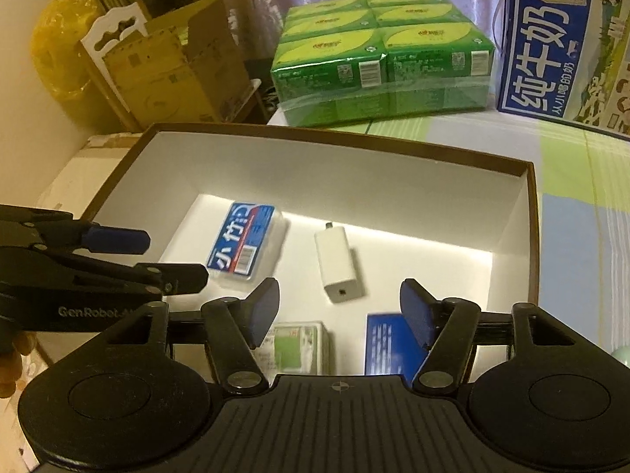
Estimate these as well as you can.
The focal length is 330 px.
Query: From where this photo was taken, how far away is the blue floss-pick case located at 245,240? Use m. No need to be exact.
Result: 0.29 m
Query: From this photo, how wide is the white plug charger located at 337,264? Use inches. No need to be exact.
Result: 1 in
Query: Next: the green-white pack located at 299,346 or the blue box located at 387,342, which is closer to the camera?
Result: the blue box
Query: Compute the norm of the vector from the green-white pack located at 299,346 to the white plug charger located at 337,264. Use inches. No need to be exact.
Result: 3 in
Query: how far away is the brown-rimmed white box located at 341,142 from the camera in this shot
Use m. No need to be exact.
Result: 0.24 m
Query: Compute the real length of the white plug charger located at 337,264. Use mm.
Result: 63 mm
